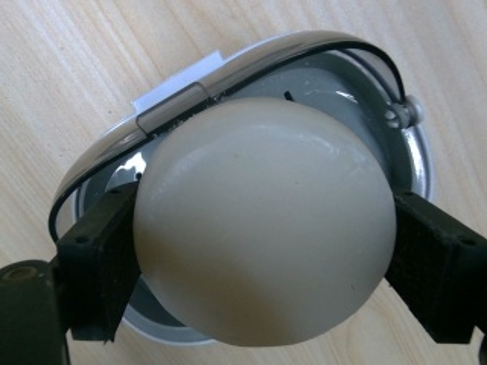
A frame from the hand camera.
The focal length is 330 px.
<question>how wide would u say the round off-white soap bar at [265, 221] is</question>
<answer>6.3 centimetres.</answer>
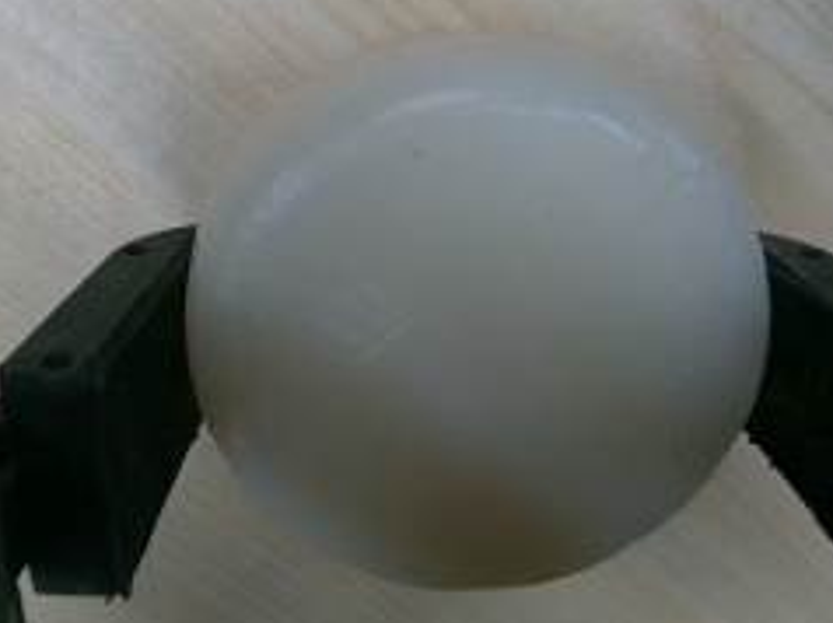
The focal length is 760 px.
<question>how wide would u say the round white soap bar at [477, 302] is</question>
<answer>6.1 centimetres.</answer>
